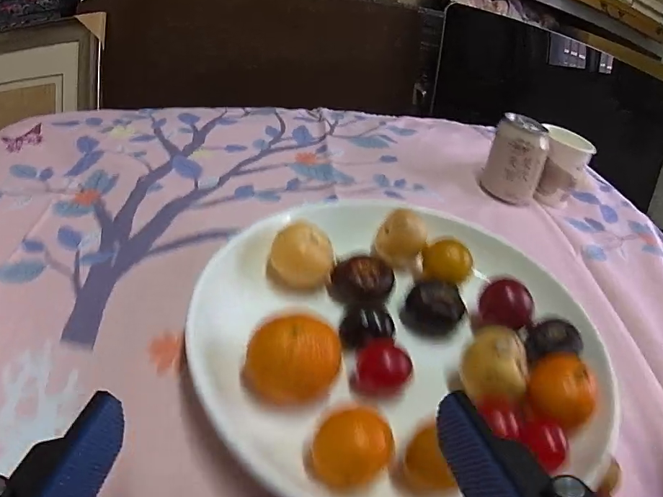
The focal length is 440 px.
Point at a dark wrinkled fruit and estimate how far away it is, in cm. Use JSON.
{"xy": [359, 279], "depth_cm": 27.2}
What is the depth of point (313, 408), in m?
0.219
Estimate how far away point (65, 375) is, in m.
0.228
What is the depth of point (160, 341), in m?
0.255
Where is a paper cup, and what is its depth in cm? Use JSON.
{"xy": [571, 152], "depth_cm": 40.5}
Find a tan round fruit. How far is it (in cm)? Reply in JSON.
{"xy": [299, 253], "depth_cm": 27.3}
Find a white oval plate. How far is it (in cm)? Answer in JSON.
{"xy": [235, 295], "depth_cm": 26.2}
